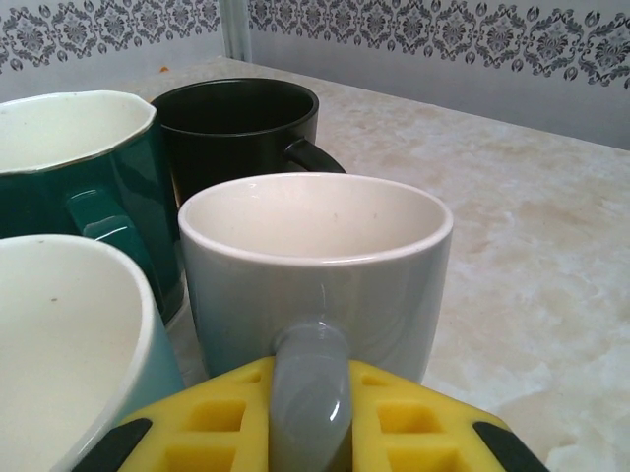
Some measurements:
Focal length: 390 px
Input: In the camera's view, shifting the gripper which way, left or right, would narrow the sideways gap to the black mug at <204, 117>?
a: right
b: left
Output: b
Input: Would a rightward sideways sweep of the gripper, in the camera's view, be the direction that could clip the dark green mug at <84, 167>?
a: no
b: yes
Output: a
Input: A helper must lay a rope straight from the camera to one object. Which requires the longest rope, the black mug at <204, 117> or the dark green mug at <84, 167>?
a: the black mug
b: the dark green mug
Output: a
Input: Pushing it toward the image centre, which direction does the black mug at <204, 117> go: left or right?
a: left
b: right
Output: b
